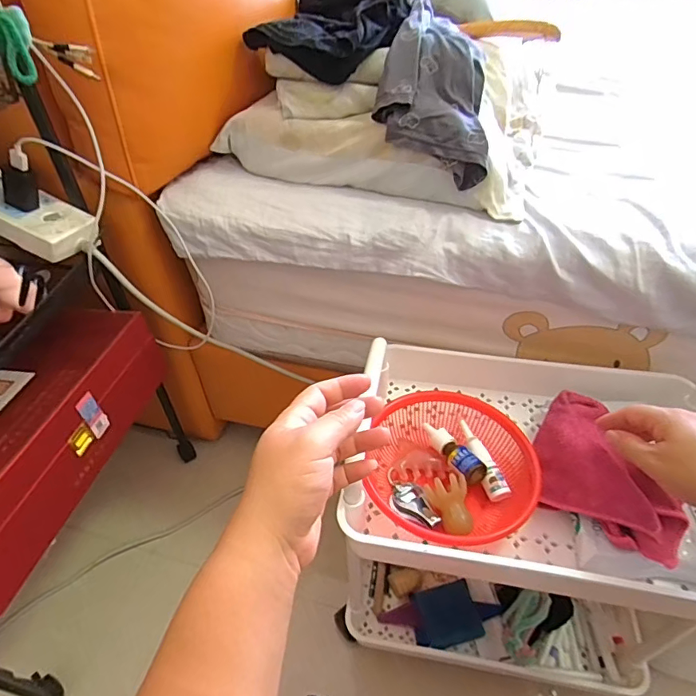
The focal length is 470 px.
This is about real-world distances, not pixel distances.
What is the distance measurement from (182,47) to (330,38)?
0.558 ft

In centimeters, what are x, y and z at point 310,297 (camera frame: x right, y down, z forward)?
(-5.4, -7.2, 66.9)

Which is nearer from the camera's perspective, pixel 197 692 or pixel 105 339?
pixel 197 692

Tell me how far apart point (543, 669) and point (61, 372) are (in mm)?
696

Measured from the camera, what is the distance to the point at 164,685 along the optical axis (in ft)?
0.707

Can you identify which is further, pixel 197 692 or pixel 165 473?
pixel 165 473

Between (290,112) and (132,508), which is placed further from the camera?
(132,508)

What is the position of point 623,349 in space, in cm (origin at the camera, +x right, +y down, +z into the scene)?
(33.5, 0.1, 57.0)

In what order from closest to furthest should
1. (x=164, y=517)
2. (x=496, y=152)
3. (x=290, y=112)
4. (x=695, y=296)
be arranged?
(x=695, y=296) → (x=290, y=112) → (x=496, y=152) → (x=164, y=517)

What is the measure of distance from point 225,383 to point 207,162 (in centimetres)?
38.3

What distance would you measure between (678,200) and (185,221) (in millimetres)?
950

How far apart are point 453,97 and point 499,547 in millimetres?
494

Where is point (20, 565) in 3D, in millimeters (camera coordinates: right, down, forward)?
(-331, 220, 474)

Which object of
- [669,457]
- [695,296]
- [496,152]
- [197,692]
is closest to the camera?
[197,692]

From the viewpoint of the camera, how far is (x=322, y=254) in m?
0.562

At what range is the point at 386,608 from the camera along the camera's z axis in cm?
68.6

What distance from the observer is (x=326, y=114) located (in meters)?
0.587

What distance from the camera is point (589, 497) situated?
443mm

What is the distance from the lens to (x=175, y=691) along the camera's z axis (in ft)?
0.697

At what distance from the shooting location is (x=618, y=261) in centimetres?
49.9

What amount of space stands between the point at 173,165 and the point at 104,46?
0.142m

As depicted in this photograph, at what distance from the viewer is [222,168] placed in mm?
642

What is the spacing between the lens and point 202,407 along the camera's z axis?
2.879 ft
